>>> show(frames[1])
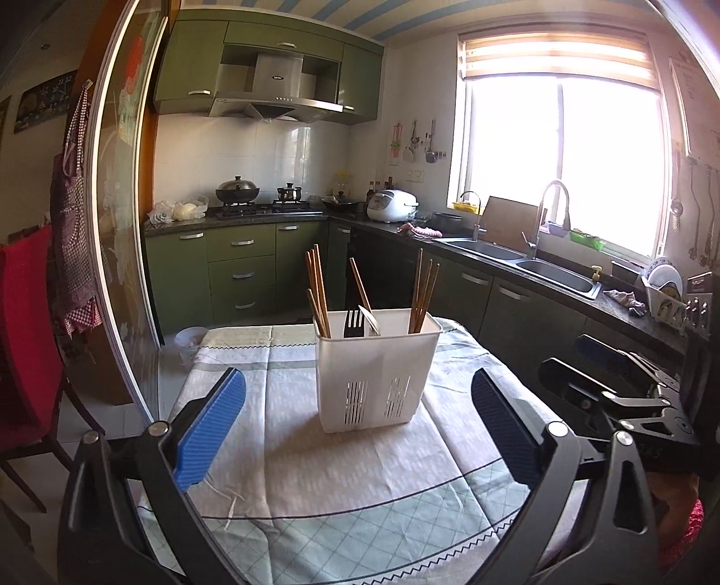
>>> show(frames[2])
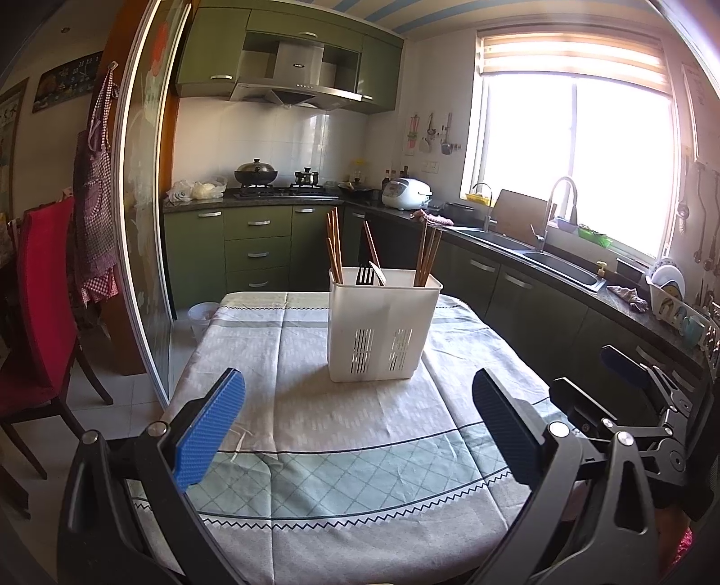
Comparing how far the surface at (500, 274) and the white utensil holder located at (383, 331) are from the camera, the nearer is the white utensil holder located at (383, 331).
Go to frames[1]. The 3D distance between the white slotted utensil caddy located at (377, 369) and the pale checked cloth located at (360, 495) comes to 6 inches.
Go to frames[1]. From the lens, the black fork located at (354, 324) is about 13 inches away.
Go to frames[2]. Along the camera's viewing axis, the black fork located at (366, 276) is 15 inches out.
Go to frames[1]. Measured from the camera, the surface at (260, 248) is 68 inches away.
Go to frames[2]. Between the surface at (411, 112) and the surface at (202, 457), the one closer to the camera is the surface at (202, 457).
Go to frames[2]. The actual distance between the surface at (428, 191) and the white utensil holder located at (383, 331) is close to 65 inches.
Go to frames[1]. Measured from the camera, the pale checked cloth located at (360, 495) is 10 inches away.
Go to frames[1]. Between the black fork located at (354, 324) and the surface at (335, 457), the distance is 7 inches.
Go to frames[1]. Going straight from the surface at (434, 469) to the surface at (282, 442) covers 8 inches.
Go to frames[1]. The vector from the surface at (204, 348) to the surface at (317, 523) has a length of 16 inches.
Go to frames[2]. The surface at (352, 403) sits 14 inches from the camera.
